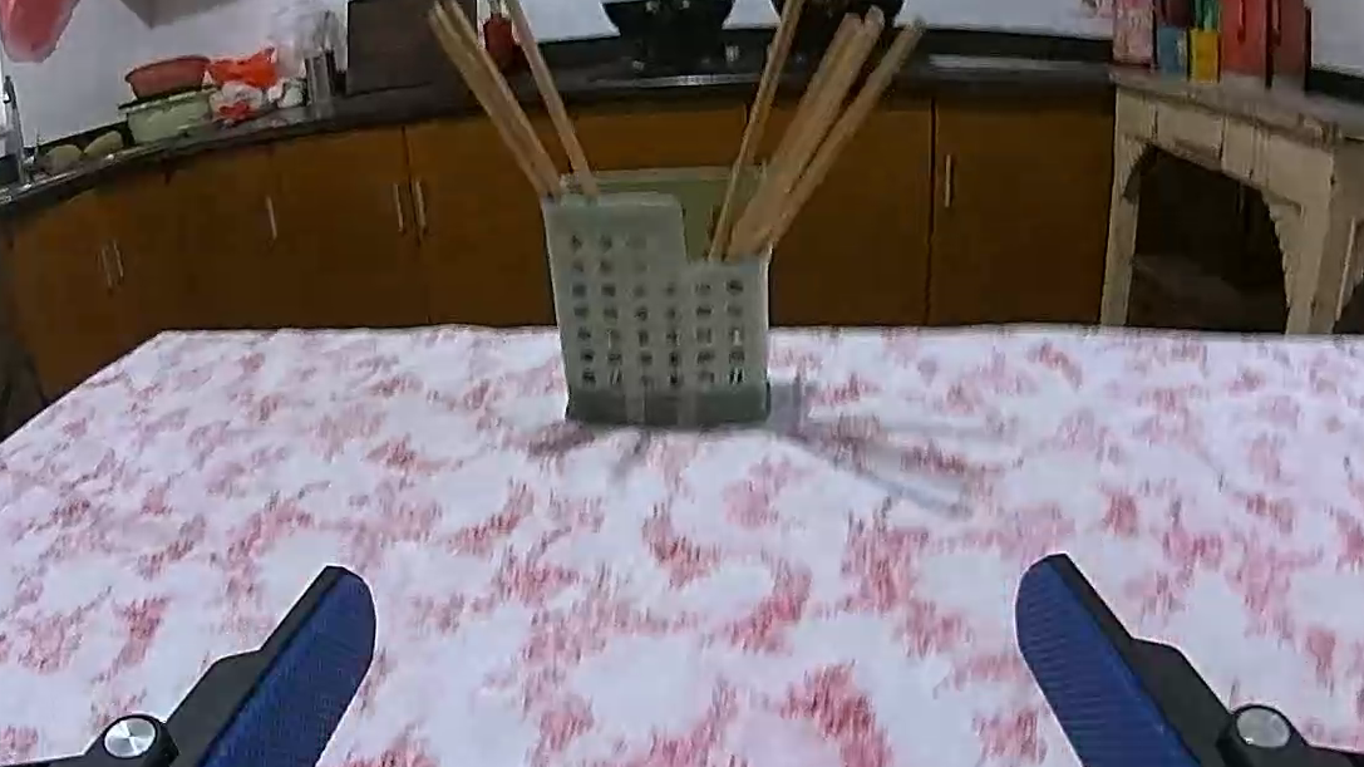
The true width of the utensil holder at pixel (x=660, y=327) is 12.6 cm.
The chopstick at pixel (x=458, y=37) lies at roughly 38.0 cm from the camera.
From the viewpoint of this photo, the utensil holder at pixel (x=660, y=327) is 45.5 cm away.
